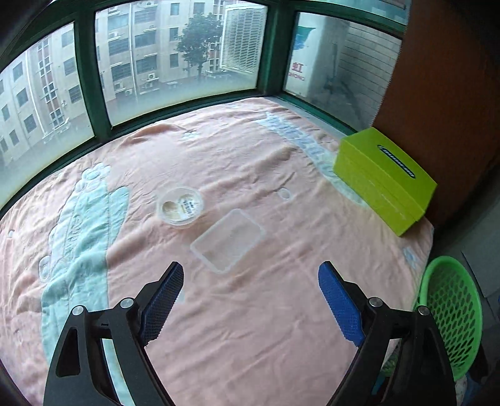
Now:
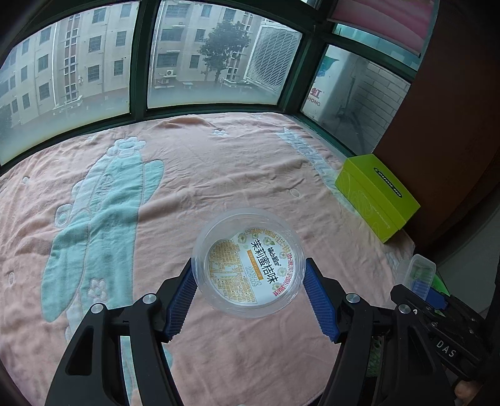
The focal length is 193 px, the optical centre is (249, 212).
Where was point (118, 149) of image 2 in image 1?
[85, 182]
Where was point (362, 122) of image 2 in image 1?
[354, 90]
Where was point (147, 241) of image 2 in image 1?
[118, 290]
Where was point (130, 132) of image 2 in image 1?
[96, 158]
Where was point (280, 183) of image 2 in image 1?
[265, 184]
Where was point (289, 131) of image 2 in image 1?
[272, 116]
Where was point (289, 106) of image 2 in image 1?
[269, 87]
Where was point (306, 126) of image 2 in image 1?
[292, 106]
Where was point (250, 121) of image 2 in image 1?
[225, 114]
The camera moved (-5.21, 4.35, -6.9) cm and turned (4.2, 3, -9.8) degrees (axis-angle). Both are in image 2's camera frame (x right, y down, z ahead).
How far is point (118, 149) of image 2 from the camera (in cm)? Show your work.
Match in image 1: (85, 182)
Lens distortion: too large to triangulate
Estimated depth ~ 36.5 cm
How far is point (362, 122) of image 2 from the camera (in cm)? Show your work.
Match in image 1: (354, 90)
Lens distortion: too large to triangulate
Estimated depth ~ 98.2 cm
